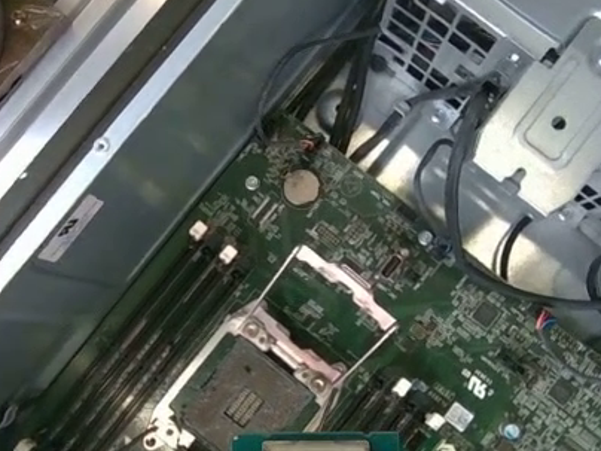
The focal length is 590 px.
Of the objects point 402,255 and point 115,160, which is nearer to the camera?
point 115,160

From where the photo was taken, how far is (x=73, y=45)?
1.213ft

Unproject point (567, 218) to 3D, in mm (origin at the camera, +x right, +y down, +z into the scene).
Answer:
(154, -4, 346)

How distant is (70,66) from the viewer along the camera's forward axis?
1.206 feet

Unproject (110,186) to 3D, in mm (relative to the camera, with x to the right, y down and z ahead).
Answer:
(-71, -14, 221)

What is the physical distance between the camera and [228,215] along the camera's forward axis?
331 millimetres

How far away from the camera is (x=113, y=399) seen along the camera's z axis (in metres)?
0.309

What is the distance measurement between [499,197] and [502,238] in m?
0.024

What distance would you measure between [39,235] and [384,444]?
0.121 meters

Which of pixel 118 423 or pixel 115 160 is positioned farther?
pixel 118 423

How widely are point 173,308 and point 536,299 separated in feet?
0.642

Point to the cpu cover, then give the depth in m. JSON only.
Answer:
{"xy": [328, 305], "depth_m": 0.323}

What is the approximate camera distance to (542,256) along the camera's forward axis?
34.3cm

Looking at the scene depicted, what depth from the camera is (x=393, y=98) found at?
1.184 ft

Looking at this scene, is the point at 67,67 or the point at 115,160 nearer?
the point at 115,160

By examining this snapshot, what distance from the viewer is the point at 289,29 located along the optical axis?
280 mm

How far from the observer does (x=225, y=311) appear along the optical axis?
321mm

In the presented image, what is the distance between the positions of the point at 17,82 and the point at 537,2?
296 mm
